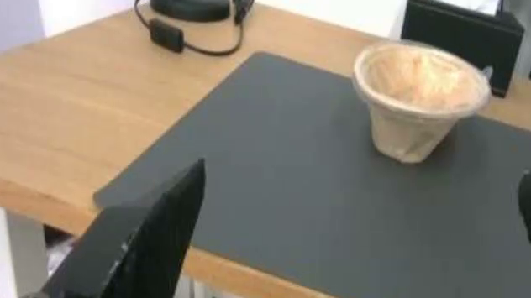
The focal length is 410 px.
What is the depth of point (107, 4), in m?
0.96
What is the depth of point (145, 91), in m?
0.49
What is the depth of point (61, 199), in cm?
33.9
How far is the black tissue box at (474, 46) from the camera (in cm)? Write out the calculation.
Actual size: about 19.5 cm
Edge pixels: (403, 26), (516, 58)
Apparent size = sqrt((516 - 403)^2 + (58 - 26)^2) = 117 px
Depth = focal length * actual size / apparent size = 410 * 19.5 / 117 = 68.3 cm
